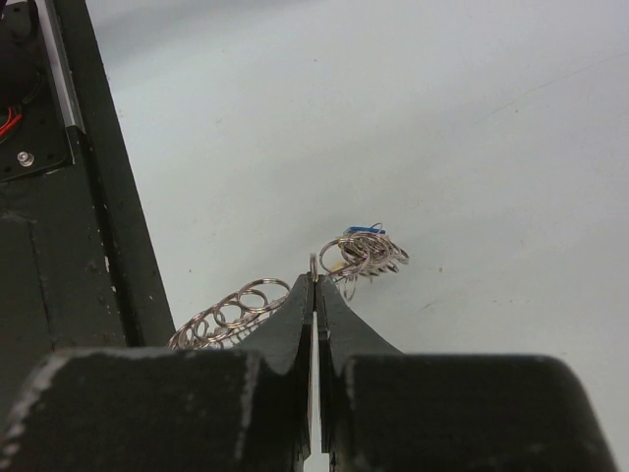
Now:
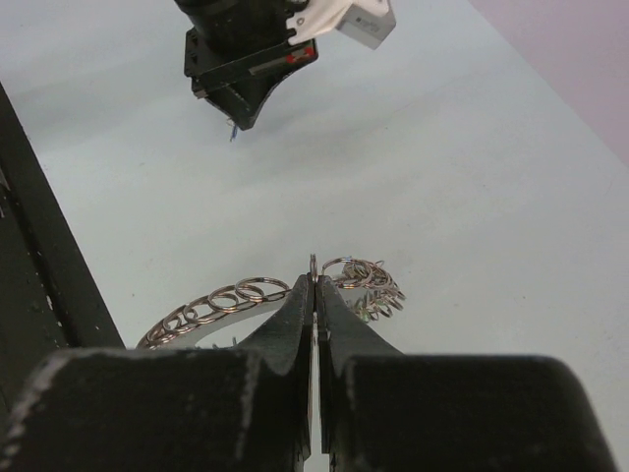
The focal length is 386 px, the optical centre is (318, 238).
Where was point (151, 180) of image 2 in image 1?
[227, 141]
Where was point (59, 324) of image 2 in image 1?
[113, 288]
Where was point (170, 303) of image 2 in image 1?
[227, 286]
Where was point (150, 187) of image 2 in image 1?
[225, 149]
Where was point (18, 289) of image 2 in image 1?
[79, 244]
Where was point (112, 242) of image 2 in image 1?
[177, 207]
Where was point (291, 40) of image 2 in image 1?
out of view
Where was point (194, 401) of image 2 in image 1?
on the gripper
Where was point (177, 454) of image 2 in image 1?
on the gripper
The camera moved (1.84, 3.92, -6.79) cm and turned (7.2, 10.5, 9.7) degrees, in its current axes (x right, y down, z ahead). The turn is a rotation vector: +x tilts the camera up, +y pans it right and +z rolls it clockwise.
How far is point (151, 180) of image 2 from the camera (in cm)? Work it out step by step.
In image 1: (227, 141)
Lens distortion: small
Corrected for the turn = (227, 141) rotated by (-7.2, -10.5, -9.7) degrees = (139, 210)
Shift in y = 210 - 180 = 30 px
Pixels from centre = 210 - 238 = -28 px
Depth = (focal length * move down - pixels from centre * move ahead) / shift = (386 * 3.92 - (-28) * (-6.79)) / 30 = (1513.12 - 190.12) / 30 = 1323 / 30 = 44.1 cm
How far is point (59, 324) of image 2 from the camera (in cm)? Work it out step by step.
In image 1: (113, 288)
Lens distortion: small
Corrected for the turn = (113, 288) rotated by (-7.2, -10.5, -9.7) degrees = (21, 395)
Shift in y = 395 - 324 = 71 px
Pixels from centre = 395 - 238 = 157 px
Depth = (focal length * move down - pixels from centre * move ahead) / shift = (386 * 3.92 - 157 * (-6.79)) / 71 = (1513.12 - (-1066.03)) / 71 = 2579.15 / 71 = 36.3 cm
